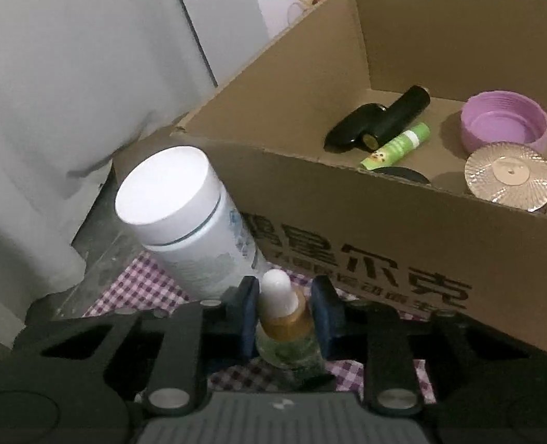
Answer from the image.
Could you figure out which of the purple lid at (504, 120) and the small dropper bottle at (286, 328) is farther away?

The purple lid.

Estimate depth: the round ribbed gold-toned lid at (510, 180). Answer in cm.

~18.3 centimetres.

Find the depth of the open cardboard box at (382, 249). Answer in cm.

~16.8 centimetres.

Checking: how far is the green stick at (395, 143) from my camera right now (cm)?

~26.4 centimetres.

